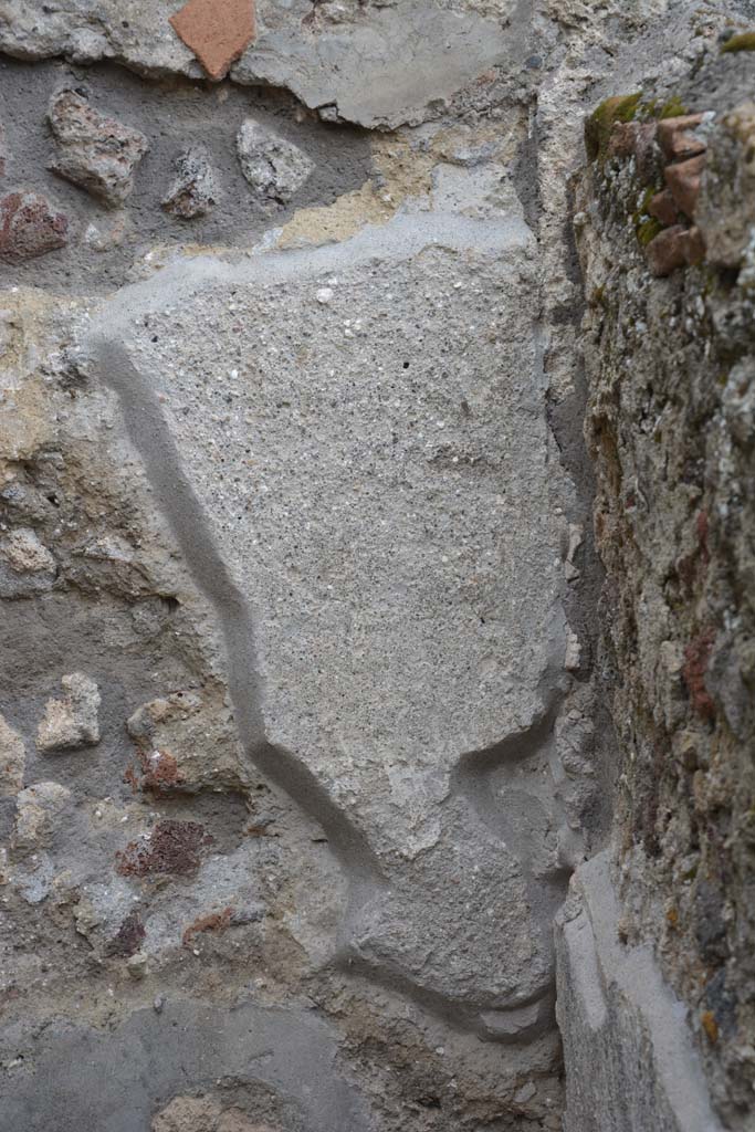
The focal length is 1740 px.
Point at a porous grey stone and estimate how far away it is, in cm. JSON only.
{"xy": [378, 566], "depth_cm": 141.5}
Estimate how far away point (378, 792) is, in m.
1.40
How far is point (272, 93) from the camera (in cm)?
145.9
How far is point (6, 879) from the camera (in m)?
1.41
